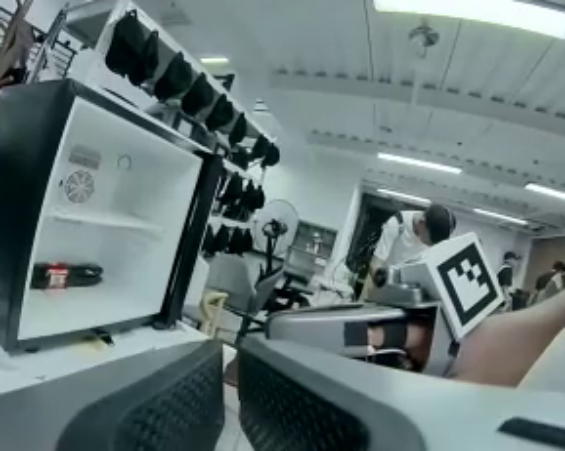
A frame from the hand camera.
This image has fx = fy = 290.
### I want to know how far the spot at pixel <378, 34> is from the camera. Answer in centimetres. Just the number.
223

### Which is further off, the spot at pixel <458, 371> or the fridge at <85, 215>?
fridge at <85, 215>

### When you look at this picture and think about how far things are from the camera, which would you say is nearer, the spot at pixel <253, 34> or the spot at pixel <315, 90>?
spot at pixel <253, 34>

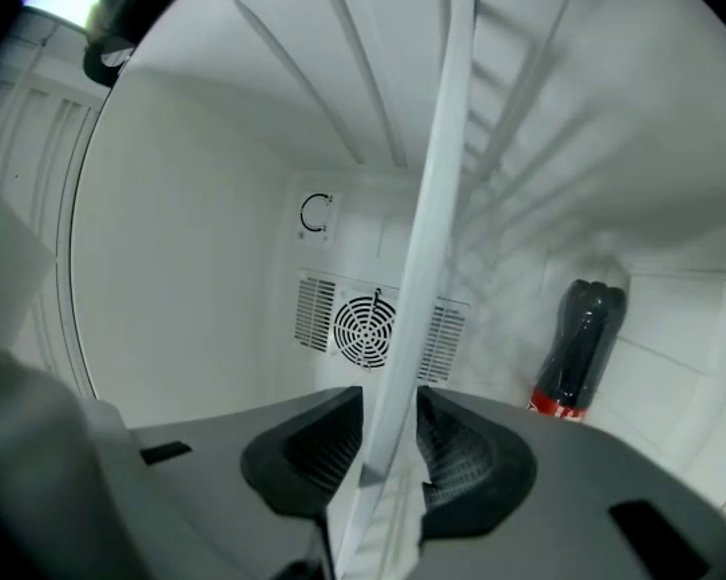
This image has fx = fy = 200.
### I want to know how far the round fan vent at <373, 328> is from the camera. Answer in centimetres. Just the number.
21

### Which is further off, the spot at pixel <246, 195> or the spot at pixel <313, 365>?
spot at pixel <313, 365>

### When you look at this picture and think about how far things are from the camera, which would you say is nearer, the spot at pixel <234, 376> or the spot at pixel <262, 352>?
spot at pixel <234, 376>

